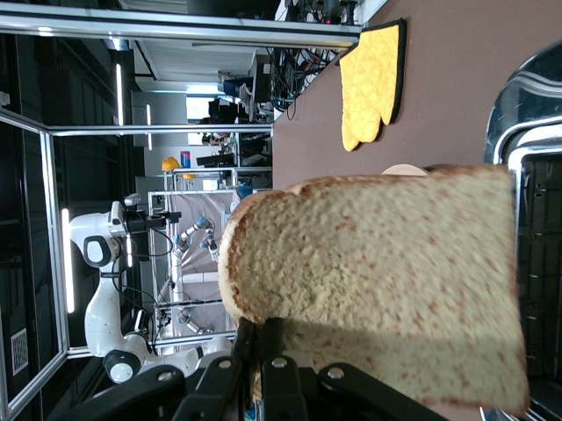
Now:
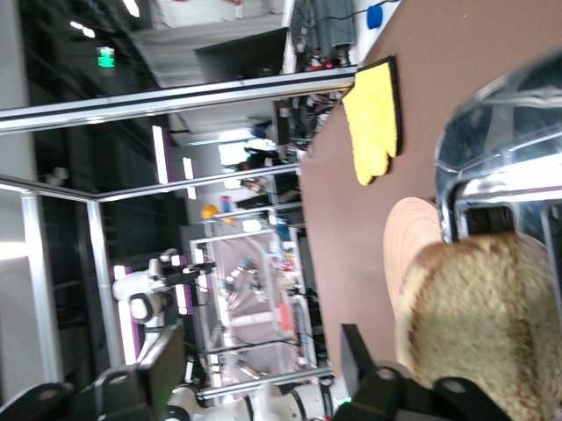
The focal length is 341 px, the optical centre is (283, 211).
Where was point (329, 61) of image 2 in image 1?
[329, 18]
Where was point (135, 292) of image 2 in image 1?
[93, 234]
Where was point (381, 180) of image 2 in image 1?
[368, 147]
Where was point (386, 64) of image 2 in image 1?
[396, 27]
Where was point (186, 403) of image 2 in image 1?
[137, 349]
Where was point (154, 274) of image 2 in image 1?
[115, 218]
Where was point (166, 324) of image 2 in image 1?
[120, 271]
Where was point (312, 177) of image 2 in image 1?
[286, 140]
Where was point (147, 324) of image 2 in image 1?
[101, 268]
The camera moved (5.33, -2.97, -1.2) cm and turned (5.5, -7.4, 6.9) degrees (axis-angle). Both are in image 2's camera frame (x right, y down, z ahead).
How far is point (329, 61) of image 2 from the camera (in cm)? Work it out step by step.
Match in image 1: (329, 18)
Lens distortion: small
With the camera's turn undone = (329, 18) rotated by (-5.5, 7.4, -6.9) degrees = (350, 49)
Shift in x = 350 - 329 = 21 px
Pixels from centre = 350 - 283 = 67 px
Depth = (focal length × move right - pixels from centre × move ahead) / shift = (341 × 5.33 - 67 × (-1.2)) / 21 = (1817.53 - (-80.4)) / 21 = 1897.93 / 21 = 90.4 cm
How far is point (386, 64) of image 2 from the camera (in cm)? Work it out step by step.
Match in image 1: (396, 27)
Lens distortion: small
With the camera's turn undone = (396, 27) rotated by (-5.5, 7.4, -6.9) degrees = (419, 45)
Shift in x = 419 - 386 = 33 px
Pixels from centre = 419 - 283 = 136 px
Depth = (focal length × move right - pixels from centre × move ahead) / shift = (341 × 5.33 - 136 × (-1.2)) / 33 = (1817.53 - (-163.2)) / 33 = 1980.73 / 33 = 60.0 cm
